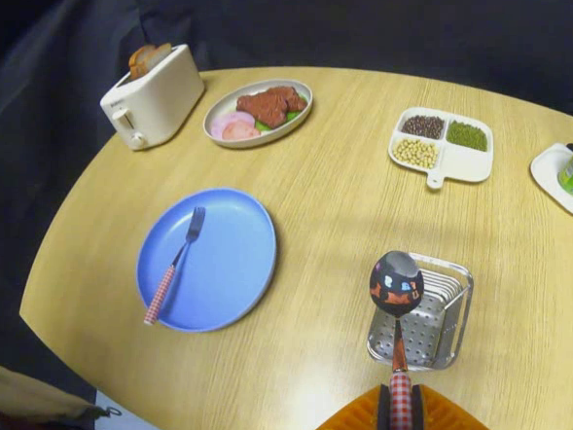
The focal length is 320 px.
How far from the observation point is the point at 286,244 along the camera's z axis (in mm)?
397

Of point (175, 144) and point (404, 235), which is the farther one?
point (175, 144)

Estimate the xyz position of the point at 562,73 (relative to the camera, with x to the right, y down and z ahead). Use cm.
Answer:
(53.0, -39.5, 42.9)

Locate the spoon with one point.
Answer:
(397,304)

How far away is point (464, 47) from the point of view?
0.515m

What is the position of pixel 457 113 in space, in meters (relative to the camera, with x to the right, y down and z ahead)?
(0.281, -0.220, 0.482)

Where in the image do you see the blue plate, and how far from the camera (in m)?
(228, 285), 0.375 m

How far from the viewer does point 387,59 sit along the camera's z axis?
0.633 m

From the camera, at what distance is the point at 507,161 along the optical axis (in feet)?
1.301

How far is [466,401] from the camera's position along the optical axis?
230 mm

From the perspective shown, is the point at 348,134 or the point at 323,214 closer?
the point at 323,214

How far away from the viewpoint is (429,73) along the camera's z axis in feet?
2.015

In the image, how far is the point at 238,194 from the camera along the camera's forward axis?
424 mm

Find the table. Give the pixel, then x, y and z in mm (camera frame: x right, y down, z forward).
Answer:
(549, 334), at (284, 150, 240)

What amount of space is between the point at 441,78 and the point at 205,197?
578mm

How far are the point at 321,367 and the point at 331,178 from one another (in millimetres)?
282

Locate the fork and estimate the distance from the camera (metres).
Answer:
[177, 264], 0.401 metres

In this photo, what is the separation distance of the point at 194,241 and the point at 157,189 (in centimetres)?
16.5

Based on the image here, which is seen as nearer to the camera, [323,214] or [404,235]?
[404,235]

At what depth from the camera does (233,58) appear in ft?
2.707

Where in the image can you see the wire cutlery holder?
(432,324)

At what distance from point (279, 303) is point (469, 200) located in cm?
28.6
